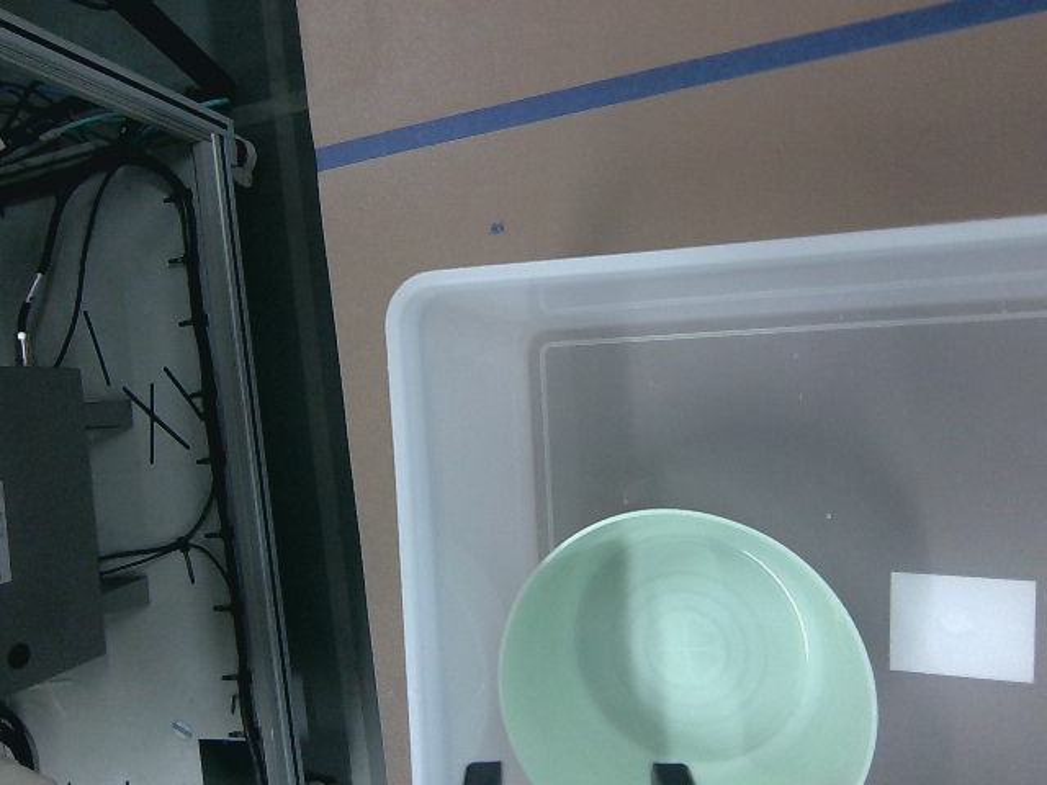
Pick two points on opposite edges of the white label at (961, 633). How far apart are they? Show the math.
Actual size ≈ 3.6 cm
Edges: (959, 677), (965, 576)
Apparent size = √((965 − 959)² + (677 − 576)²) = 101 px
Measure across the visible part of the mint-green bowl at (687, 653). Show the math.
Actual size ≈ 12.5 cm
Edges: (501, 647), (864, 647)
Apparent size = 864 − 501 = 363 px
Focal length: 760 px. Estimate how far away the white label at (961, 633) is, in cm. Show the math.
Distance = focal length × actual size / apparent size = 760 × 3.6 / 101 = 27.1 cm
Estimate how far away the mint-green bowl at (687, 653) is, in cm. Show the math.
Distance = focal length × actual size / apparent size = 760 × 12.5 / 363 = 26.2 cm
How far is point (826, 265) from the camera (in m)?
0.197
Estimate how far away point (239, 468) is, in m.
1.201
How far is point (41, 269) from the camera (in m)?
1.298
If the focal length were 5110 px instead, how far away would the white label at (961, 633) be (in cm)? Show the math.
Distance = focal length × actual size / apparent size = 5110 × 3.6 / 101 = 182.1 cm
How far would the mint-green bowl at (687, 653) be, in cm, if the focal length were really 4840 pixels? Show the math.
Distance = focal length × actual size / apparent size = 4840 × 12.5 / 363 = 166.7 cm
